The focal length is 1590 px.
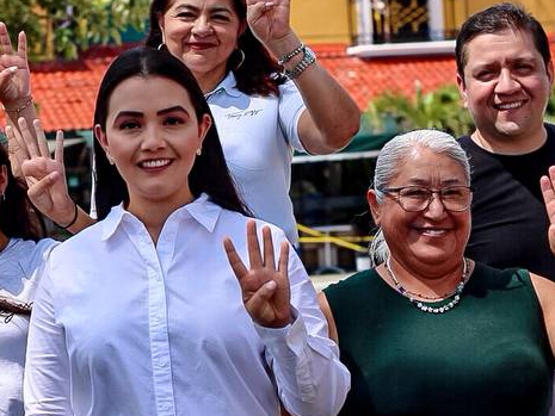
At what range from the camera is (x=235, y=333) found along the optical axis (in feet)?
10.7

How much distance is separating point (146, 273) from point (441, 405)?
2.26ft

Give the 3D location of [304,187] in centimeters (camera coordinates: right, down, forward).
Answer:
(43, -32, 2528)

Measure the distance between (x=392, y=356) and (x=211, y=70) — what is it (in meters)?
1.13

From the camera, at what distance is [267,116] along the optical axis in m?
4.21

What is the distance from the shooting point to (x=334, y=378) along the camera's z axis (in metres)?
3.23

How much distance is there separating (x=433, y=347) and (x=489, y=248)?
2.14 ft

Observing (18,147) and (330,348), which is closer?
(330,348)

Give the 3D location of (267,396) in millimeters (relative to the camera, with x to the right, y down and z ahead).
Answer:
(-20, 396, 3318)

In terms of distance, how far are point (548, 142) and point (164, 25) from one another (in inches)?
41.4

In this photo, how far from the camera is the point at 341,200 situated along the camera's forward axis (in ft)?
82.4

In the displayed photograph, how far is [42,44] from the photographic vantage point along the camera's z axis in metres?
16.7

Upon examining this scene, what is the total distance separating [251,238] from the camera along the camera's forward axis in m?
3.14

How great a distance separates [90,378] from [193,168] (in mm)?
543

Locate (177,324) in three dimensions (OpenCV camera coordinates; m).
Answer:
(-0.21, 0.24, 3.25)

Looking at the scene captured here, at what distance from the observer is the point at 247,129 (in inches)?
164

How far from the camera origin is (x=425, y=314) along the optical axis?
3.48 meters

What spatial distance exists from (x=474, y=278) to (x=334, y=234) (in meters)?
20.4

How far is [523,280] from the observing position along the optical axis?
11.8 feet
